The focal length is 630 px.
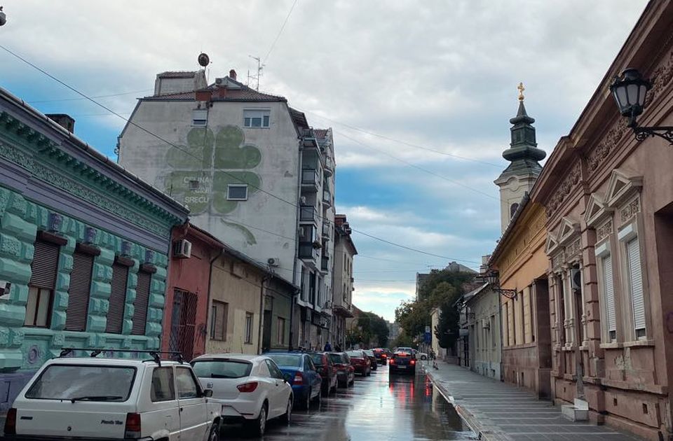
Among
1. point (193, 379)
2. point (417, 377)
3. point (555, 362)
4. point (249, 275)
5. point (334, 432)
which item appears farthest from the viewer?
point (417, 377)

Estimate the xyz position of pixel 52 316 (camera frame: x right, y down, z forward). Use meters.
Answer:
(-5.80, 1.95, 12.92)

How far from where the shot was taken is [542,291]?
72.2 feet

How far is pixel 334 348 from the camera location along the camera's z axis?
56.6 meters

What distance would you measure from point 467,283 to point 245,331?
175ft

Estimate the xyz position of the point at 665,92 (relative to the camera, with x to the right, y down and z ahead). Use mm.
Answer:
(5161, -2006, 9930)

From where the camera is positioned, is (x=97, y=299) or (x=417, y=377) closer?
(x=97, y=299)

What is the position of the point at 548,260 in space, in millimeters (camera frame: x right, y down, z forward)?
(6468, 1208, 19312)

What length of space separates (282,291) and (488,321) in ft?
39.7

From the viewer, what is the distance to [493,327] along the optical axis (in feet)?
115

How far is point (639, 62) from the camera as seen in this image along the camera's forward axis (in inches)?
424

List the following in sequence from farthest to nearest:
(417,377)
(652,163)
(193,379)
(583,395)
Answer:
(417,377), (583,395), (652,163), (193,379)

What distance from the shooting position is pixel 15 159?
11273 millimetres

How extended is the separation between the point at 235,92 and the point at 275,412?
98.7ft

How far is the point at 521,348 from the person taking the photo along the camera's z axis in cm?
2489

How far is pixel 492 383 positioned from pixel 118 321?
1934 cm

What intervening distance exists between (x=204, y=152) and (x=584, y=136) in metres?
27.1

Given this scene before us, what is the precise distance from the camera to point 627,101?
8594 mm

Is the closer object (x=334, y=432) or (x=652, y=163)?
(x=652, y=163)

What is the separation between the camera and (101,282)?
1480 centimetres

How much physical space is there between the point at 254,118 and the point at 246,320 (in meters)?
15.0

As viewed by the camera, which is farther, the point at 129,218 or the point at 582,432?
the point at 129,218

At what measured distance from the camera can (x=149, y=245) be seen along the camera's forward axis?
17344 mm
